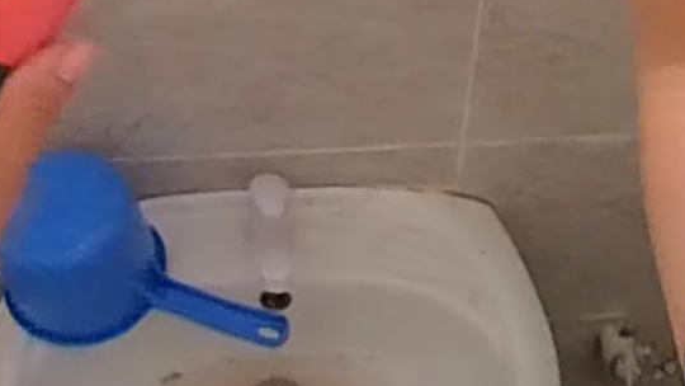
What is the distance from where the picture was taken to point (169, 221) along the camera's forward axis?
0.885m

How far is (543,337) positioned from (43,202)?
1.414 ft

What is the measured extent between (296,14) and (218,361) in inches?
13.65

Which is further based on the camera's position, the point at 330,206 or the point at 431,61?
the point at 330,206

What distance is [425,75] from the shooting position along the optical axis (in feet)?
2.732

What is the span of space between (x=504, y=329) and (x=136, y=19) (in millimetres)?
400

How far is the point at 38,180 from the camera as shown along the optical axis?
75.4 cm

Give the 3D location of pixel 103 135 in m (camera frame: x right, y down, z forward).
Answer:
(-0.196, -0.047, 0.814)

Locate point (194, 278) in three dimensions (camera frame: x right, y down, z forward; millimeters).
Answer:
(-134, 77, 896)

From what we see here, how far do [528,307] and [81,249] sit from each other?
383 mm

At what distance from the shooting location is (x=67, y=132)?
31.32 inches

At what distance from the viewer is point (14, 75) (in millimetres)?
337

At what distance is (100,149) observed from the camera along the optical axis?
32.47 inches

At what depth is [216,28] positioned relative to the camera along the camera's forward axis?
0.762m

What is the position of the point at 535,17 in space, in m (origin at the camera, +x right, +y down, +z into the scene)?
(0.156, -0.142, 0.787)

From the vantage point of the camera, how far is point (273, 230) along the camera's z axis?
90.1cm

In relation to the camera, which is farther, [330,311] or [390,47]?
[330,311]

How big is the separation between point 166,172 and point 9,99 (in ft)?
1.743

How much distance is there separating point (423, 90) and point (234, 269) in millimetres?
237

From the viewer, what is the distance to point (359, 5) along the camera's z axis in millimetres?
766

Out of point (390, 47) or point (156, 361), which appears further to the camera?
point (156, 361)
